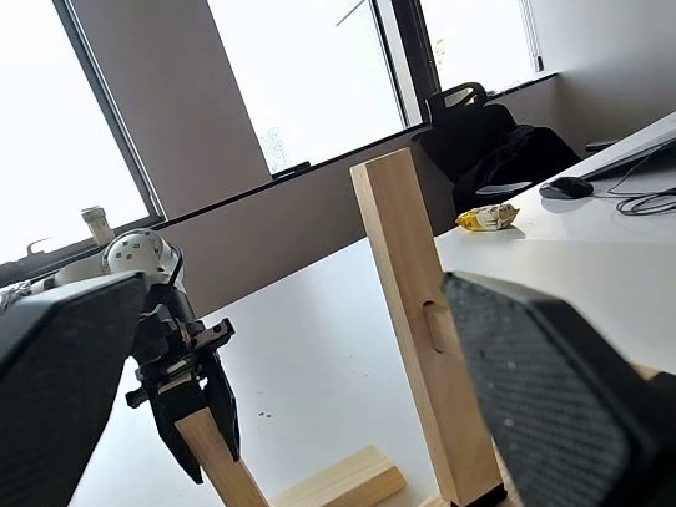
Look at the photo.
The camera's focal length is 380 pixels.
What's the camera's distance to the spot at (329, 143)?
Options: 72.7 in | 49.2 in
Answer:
72.7 in
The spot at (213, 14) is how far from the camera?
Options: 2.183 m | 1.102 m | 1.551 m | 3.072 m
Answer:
1.551 m
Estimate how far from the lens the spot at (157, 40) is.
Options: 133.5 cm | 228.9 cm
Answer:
133.5 cm
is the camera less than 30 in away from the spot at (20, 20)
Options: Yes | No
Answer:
No
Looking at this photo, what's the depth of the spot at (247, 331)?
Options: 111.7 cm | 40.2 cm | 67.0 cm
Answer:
67.0 cm
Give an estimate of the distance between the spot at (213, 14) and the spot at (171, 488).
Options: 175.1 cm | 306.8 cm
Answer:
175.1 cm
